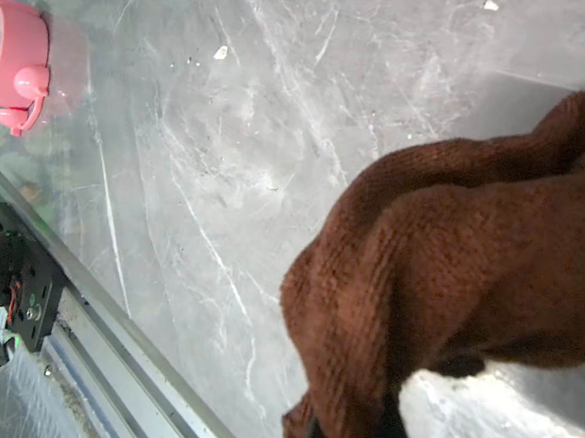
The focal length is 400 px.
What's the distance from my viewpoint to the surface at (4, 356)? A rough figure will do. Approximately 47 centimeters
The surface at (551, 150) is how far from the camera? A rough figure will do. Approximately 11 centimeters
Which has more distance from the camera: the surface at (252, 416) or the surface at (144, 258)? The surface at (144, 258)
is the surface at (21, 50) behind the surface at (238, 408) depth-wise Yes
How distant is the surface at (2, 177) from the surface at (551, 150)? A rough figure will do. Approximately 63 centimeters
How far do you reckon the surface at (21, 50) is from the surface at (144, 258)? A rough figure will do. Approximately 32 centimeters
